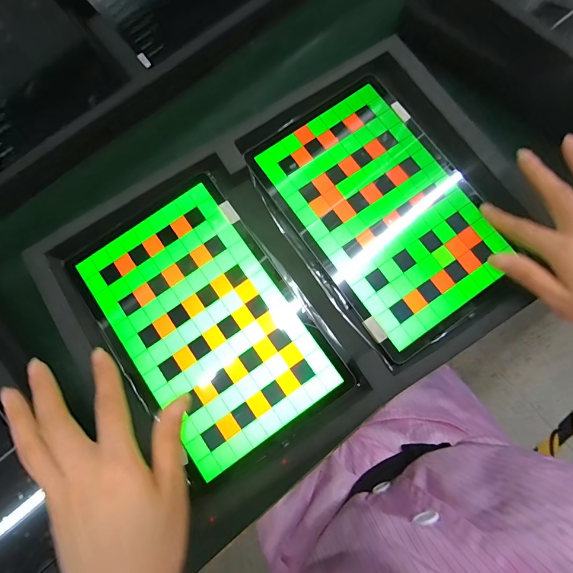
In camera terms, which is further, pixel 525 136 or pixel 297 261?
pixel 525 136

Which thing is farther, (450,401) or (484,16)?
(450,401)

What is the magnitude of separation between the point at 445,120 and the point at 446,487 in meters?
0.331

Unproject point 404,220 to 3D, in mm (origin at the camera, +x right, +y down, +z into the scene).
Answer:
(114, -63, 325)

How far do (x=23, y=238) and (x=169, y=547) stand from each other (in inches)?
12.79

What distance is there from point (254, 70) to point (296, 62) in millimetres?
49

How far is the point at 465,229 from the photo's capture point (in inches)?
12.73

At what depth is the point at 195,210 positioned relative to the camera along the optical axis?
1.083 ft

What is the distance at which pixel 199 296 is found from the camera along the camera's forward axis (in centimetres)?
31.6

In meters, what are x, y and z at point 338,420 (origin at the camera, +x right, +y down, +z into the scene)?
(0.045, 0.117, 0.293)

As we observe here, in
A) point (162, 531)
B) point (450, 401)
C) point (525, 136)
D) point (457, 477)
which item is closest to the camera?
point (162, 531)

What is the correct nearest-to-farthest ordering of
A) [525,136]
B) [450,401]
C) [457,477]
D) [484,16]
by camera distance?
[457,477] < [484,16] < [525,136] < [450,401]

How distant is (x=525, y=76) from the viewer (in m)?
0.330

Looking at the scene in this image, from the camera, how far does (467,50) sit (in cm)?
35.0

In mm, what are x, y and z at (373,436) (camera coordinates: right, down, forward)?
(104, 178, 400)

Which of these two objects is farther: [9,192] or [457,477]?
[9,192]

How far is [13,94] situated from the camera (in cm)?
37.9

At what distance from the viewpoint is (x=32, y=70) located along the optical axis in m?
0.385

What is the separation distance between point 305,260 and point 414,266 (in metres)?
0.104

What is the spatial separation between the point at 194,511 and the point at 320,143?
1.173 feet

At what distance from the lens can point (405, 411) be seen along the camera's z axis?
0.434 m

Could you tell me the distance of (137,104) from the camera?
1.179 feet

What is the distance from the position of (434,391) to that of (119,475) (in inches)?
16.58
